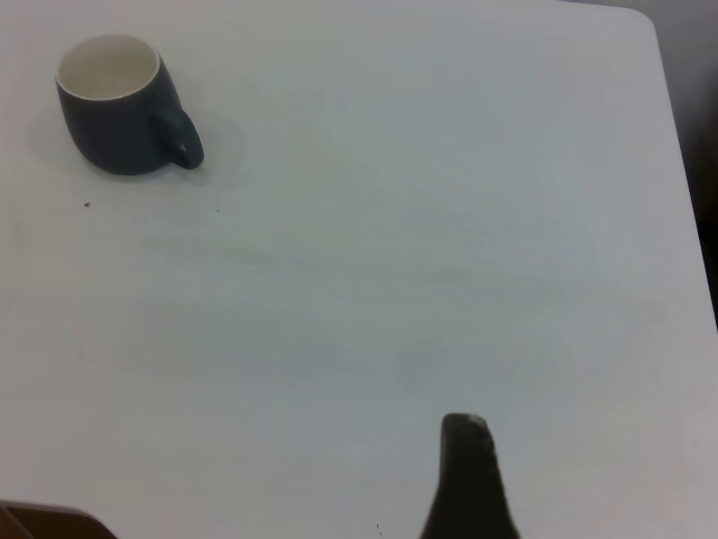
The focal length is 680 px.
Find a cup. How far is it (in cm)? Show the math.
Pixel: (128, 122)
Opposite edges: (71, 136), (174, 87)
Span in pixels = sqrt((174 - 71)**2 + (136 - 87)**2) = 114 px
Actual span ~ 9.3 cm
Distance from the camera = focal length * actual span / span in pixels = 680 * 9.3 / 114 = 55.5 cm
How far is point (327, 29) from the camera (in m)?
0.707
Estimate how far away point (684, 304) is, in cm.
54.7
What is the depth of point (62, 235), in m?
0.566
